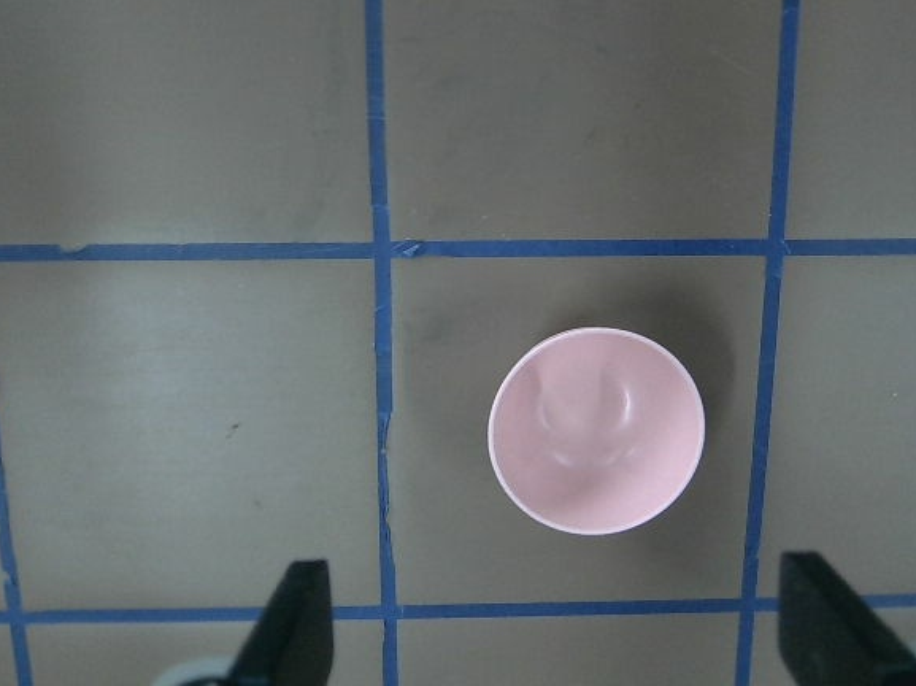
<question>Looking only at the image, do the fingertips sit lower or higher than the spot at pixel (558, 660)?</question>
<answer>In the image, the fingertips appear higher than the spot at pixel (558, 660).</answer>
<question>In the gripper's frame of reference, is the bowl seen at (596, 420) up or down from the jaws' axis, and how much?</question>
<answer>The gripper should go 4.3 centimeters down.</answer>
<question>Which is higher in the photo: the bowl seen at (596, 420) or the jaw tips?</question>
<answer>The bowl seen at (596, 420) is higher in the photo.</answer>
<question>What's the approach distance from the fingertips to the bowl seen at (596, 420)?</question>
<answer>About 29.6 centimeters, forward only.</answer>
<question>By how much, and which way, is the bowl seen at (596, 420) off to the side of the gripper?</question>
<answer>4.8 centimeters right, more or less.</answer>
